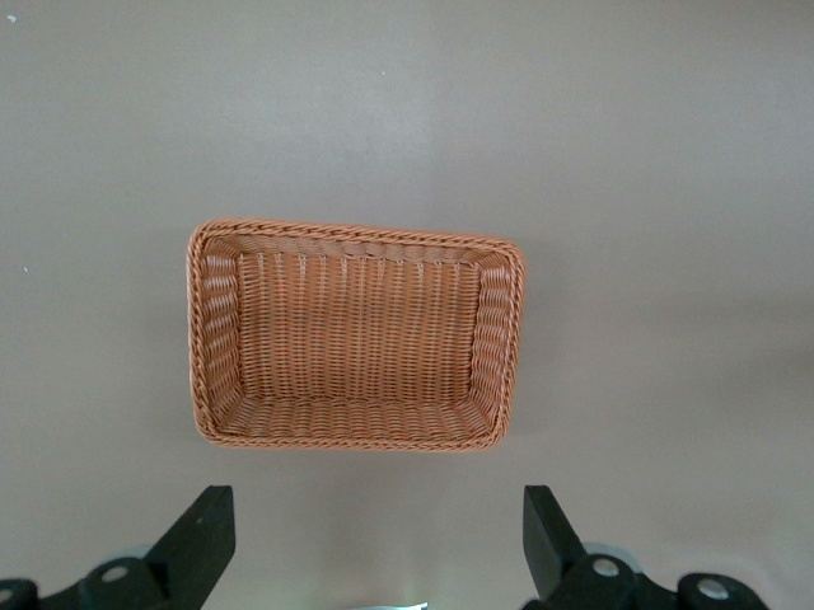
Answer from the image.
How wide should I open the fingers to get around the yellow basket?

The breadth of the yellow basket is about 24.0cm.

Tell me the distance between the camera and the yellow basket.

The picture puts the yellow basket at a depth of 57.1cm.

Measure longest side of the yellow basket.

Tip to tip, the yellow basket measures about 34.0cm.

